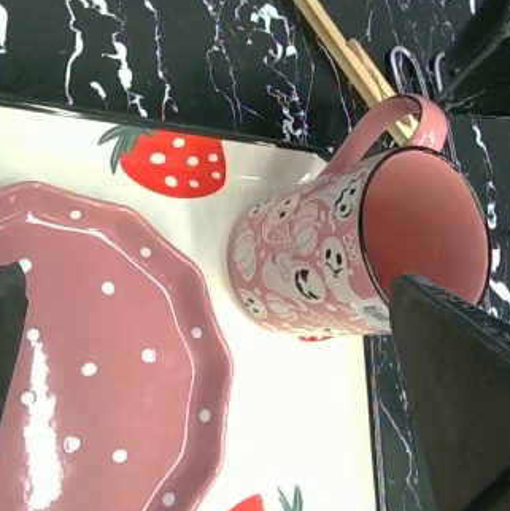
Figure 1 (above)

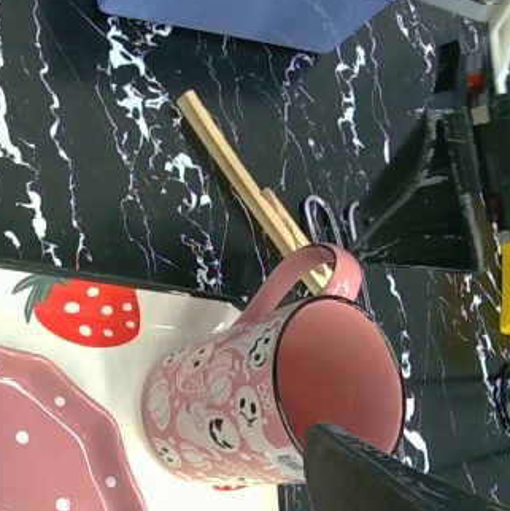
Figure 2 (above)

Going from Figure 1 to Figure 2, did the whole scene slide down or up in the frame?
Down
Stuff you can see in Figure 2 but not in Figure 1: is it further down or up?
Up
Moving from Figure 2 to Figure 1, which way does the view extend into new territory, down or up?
Down
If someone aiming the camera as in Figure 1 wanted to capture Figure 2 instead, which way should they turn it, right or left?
Right
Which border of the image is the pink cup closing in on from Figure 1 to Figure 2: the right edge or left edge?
Left edge
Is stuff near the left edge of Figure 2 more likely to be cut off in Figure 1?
No
